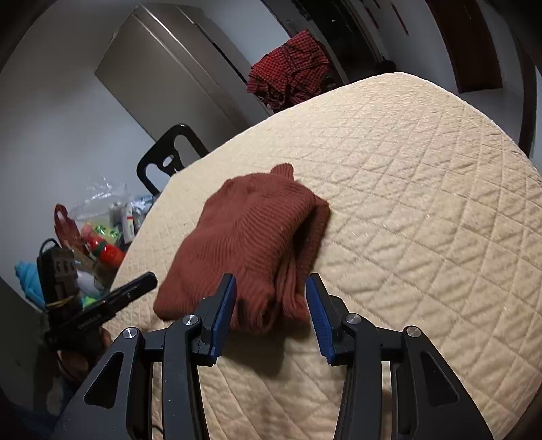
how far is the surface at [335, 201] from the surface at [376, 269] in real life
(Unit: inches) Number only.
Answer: 3.5
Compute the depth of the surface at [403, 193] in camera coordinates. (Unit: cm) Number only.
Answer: 15.9
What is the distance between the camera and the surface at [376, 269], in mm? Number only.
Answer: 137
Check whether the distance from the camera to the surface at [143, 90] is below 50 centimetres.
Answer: No.
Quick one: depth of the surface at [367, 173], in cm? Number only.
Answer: 20.0
